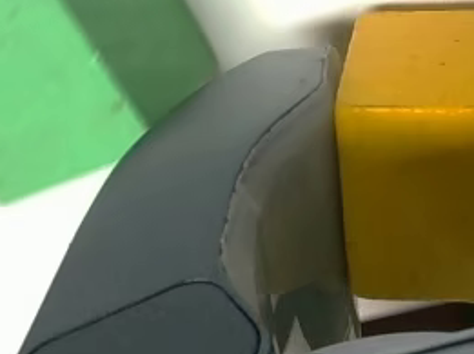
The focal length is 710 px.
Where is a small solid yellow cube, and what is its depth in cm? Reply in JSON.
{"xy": [467, 147], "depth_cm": 10.8}
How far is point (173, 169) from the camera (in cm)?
9.2
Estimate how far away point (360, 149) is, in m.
0.111
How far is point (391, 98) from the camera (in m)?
0.109
